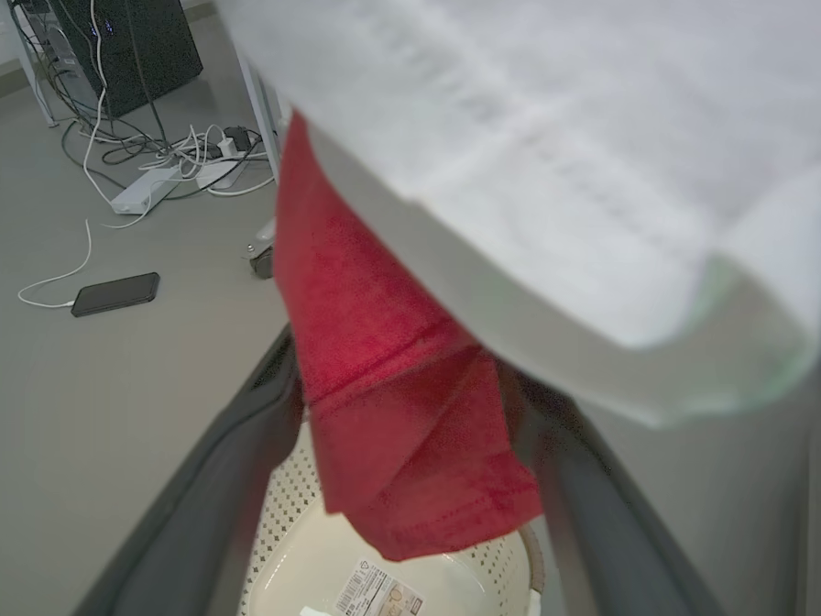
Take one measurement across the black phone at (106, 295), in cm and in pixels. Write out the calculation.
Real span ≈ 17.1 cm
Opposite edges: (73, 303), (157, 285)
Span in the image = √((157 - 73)² + (303 - 285)²) = 86 px
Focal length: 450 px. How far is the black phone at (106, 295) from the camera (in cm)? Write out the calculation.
Distance = focal length · real span / span in the image = 450 · 17.1 / 86 = 89.5 cm
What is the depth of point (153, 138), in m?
1.454
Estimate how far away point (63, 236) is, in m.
1.071
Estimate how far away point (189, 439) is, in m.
0.642
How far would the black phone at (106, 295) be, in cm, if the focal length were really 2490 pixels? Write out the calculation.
Distance = focal length · real span / span in the image = 2490 · 17.1 / 86 = 495.1 cm
